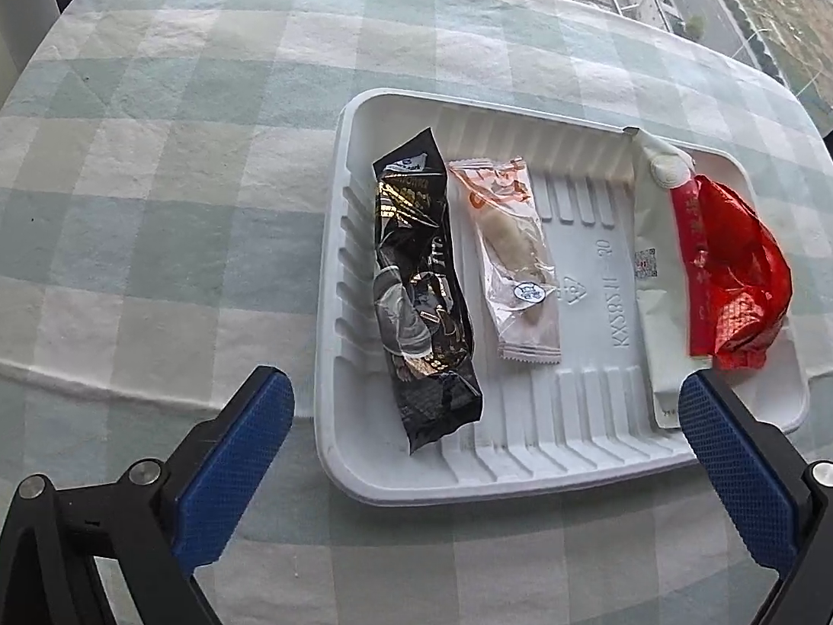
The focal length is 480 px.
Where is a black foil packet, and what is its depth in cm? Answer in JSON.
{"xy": [424, 308], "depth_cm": 19.0}
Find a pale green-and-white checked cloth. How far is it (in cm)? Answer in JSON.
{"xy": [119, 209], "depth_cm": 19.4}
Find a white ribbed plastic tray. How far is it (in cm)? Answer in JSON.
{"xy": [576, 468], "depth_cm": 18.4}
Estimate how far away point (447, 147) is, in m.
0.26
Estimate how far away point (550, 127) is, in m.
0.27
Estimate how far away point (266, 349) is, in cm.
19.3
